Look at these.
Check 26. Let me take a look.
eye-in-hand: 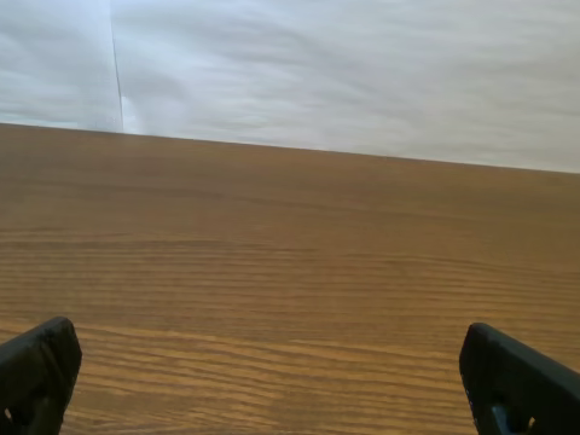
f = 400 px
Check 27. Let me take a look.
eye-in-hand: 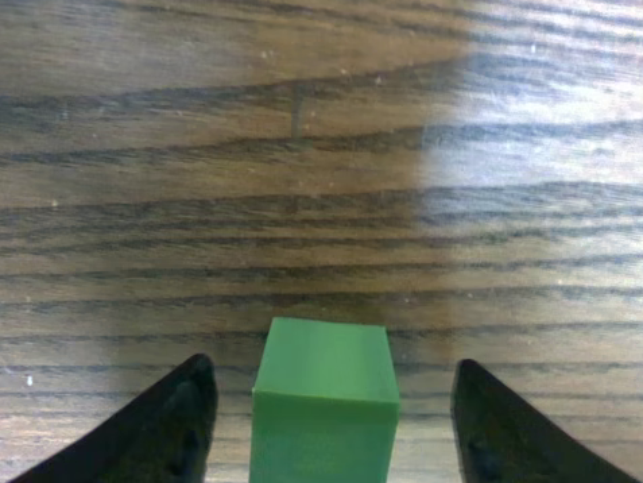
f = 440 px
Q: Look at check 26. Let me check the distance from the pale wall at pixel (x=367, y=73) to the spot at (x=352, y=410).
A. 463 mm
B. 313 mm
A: A. 463 mm
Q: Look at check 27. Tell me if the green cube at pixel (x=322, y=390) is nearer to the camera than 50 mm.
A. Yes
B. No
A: B. No
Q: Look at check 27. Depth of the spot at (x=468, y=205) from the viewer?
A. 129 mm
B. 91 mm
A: B. 91 mm
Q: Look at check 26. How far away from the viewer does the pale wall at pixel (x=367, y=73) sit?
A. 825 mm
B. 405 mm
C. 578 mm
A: C. 578 mm
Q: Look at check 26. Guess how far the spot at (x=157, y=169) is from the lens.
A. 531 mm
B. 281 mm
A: A. 531 mm
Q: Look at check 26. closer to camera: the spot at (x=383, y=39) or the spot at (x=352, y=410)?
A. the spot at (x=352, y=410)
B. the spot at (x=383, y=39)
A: A. the spot at (x=352, y=410)
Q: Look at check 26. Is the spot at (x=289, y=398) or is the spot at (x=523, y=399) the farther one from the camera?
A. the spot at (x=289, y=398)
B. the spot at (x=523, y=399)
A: A. the spot at (x=289, y=398)
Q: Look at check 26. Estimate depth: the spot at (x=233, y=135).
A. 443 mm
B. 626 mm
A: B. 626 mm
